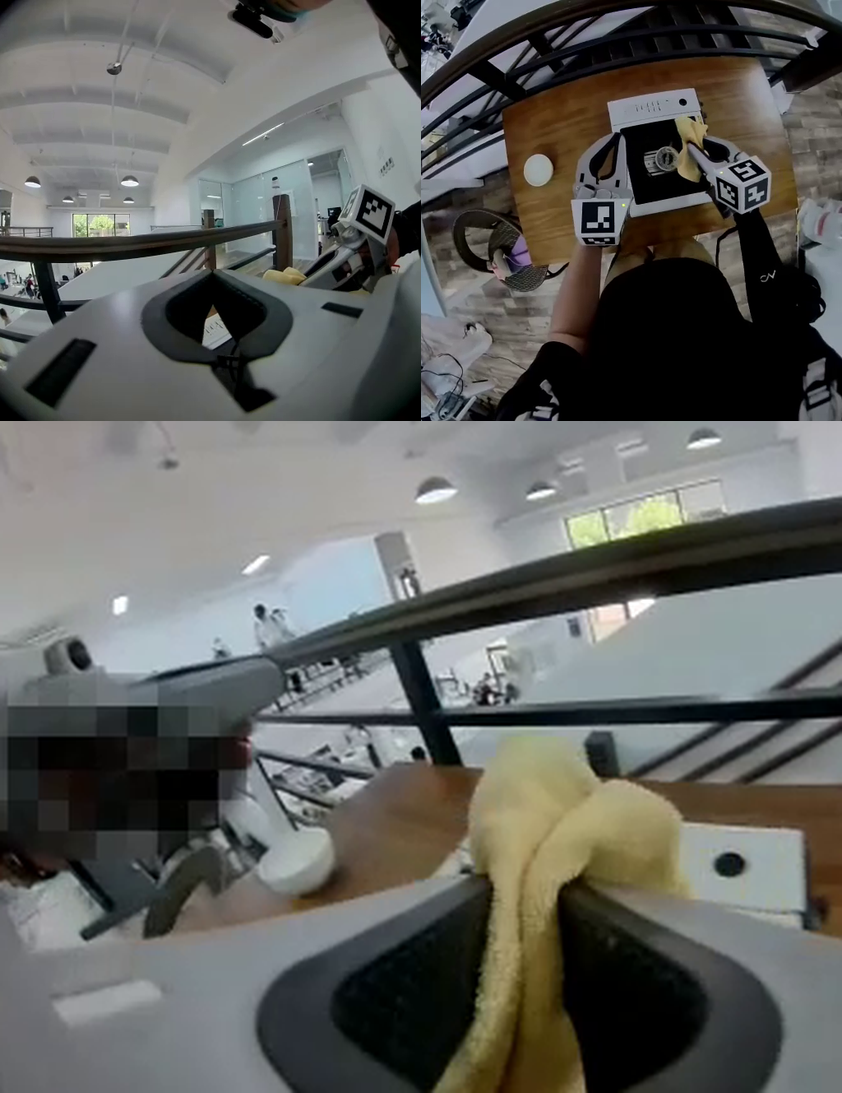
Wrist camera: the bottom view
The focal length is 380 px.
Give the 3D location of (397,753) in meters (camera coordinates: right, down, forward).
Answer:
(-0.368, -0.058, 6.312)

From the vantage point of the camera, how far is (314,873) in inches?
19.01

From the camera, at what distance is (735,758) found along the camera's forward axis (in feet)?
5.091

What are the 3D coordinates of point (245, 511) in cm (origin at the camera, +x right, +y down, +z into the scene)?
(-239.6, -295.8, 432.7)

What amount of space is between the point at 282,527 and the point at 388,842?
5.489m

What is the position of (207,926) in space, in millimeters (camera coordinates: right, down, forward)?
(-300, 235, 522)

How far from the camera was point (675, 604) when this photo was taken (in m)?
1.525

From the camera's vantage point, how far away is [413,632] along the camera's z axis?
662 millimetres

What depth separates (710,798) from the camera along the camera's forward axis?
1.136ft

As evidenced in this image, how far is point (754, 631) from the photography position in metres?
1.283

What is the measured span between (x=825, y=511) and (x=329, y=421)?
5549 millimetres

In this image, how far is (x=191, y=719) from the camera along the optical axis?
0.565 feet

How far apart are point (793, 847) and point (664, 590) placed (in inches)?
12.09

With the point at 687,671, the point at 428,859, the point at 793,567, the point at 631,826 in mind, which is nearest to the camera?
the point at 631,826

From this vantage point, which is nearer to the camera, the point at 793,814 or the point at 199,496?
the point at 793,814

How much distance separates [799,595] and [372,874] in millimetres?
1954

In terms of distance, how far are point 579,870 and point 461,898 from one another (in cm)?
3.1

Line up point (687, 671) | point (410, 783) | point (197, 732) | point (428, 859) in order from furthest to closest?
point (687, 671) → point (410, 783) → point (428, 859) → point (197, 732)

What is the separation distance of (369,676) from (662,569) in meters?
5.907

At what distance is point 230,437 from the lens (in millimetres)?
3657

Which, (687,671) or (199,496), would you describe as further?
(199,496)

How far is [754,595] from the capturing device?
3.984 ft
